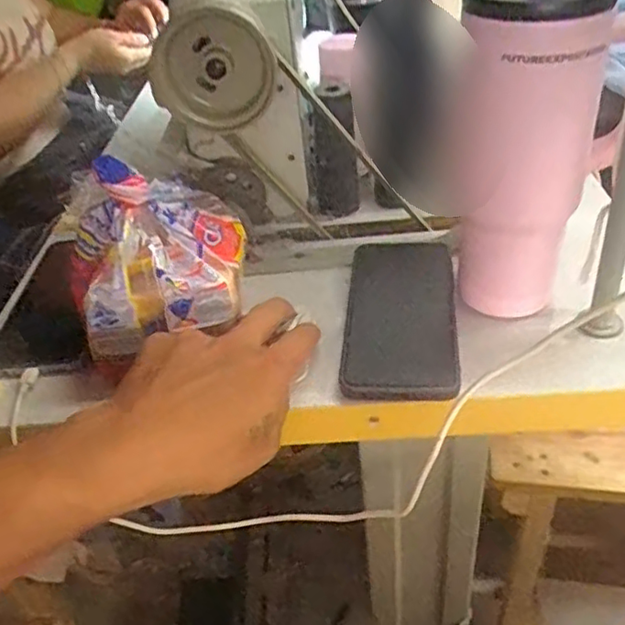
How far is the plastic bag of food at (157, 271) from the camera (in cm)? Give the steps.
Edges: (108, 155), (108, 363)
Real span across the view: about 14.1 cm
Span in the image = 363 - 155 = 208 px
Focal length: about 640 px
Depth = focal length * real span / span in the image = 640 * 14.1 / 208 = 43.4 cm
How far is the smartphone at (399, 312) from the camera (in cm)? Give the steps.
Edges: (399, 243), (399, 401)
Real span across the view: about 11.9 cm
Span in the image = 401 - 243 = 158 px
Depth = focal length * real span / span in the image = 640 * 11.9 / 158 = 48.2 cm
